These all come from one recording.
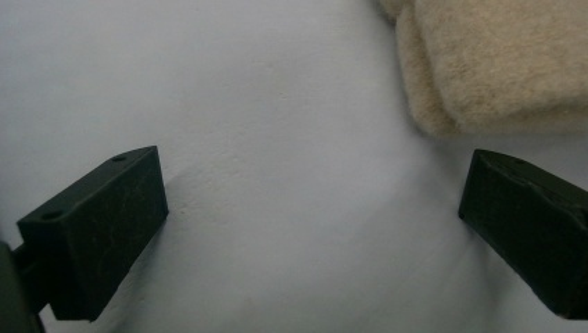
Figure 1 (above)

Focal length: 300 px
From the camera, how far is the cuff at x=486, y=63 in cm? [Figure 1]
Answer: 7.7 cm
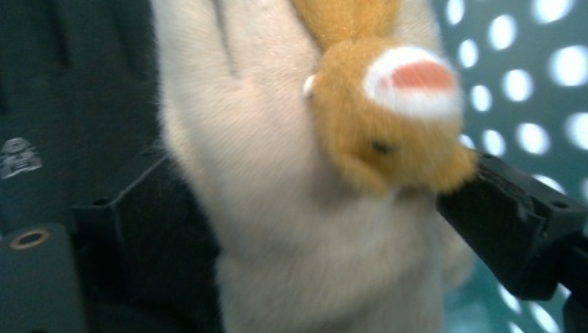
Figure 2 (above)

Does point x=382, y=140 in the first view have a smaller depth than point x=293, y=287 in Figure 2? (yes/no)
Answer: no
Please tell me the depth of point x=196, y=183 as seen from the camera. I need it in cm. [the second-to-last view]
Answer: 10.0 cm
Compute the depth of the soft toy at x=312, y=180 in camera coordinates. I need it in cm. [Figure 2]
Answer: 7.6 cm
